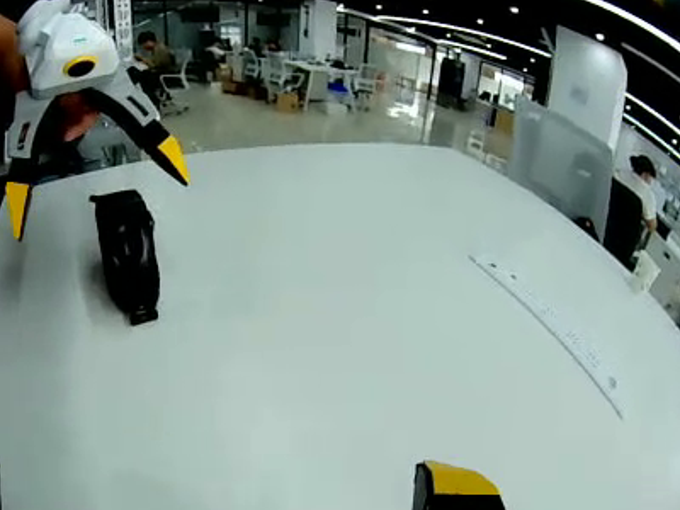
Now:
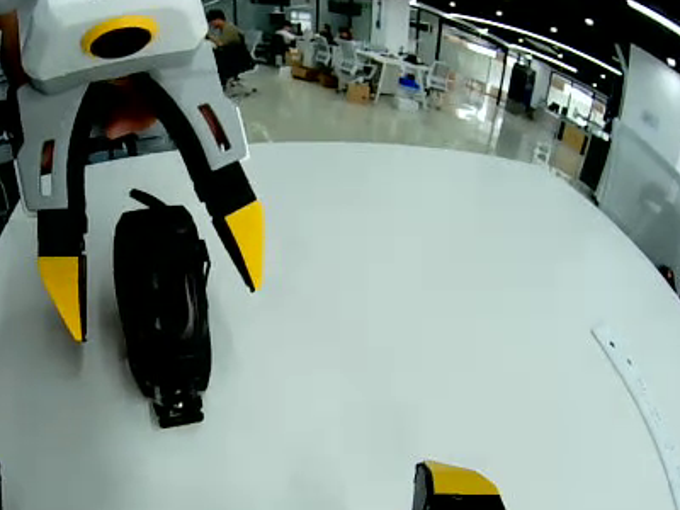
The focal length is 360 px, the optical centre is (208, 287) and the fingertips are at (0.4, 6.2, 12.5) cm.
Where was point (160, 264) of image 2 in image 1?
[124, 217]
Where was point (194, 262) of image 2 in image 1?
[145, 219]
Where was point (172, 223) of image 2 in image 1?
[132, 198]
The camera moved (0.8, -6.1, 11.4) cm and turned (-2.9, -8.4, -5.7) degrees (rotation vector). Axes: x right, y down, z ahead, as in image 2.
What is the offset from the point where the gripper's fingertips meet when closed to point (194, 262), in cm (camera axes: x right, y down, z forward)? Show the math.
Same point in image 1: (145, 219)
Lens distortion: small
Without the rotation = (145, 219) rotated by (2.9, 8.4, 5.7) degrees = (206, 198)
Parallax in y = 198 − 262 = -64 px
Pixels from centre = 198 − 287 = -89 px
Depth = (focal length × move down − pixels from centre × move ahead) / parallax = (360 × (-6.1) − (-89) × 11.4) / (-64) = (-2196 − (-1014.6)) / (-64) = -1181.4 / (-64) = 18.5 cm
Right of the camera = (x − centre x) × depth / focal length = (194 − 208) × 18.5 / 360 = -0.7 cm
Down from the camera = (y − centre y) × depth / focal length = (262 − 287) × 18.5 / 360 = -1.3 cm
From the fingertips = (right, down, depth) − fingertips = (-0.7, -1.3, 18.5) − (0.4, 6.2, 12.5) = (-1.1, -7.5, 6.0) cm
Would the fingertips close on that exact spot? no
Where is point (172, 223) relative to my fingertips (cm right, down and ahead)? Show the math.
Same point in image 1: (132, 198)
Lens distortion: too large to triangulate
Depth by eye ≈ 19.7 cm
Right of the camera = (x − centre x) × depth / focal length = (172 − 208) × 19.7 / 360 = -2.0 cm
Down from the camera = (y − centre y) × depth / focal length = (223 − 287) × 19.7 / 360 = -3.5 cm
From the fingertips = (right, down, depth) − fingertips = (-2.0, -3.5, 19.7) − (0.4, 6.2, 12.5) = (-2.4, -9.7, 7.2) cm
Would the fingertips close on that exact spot? no
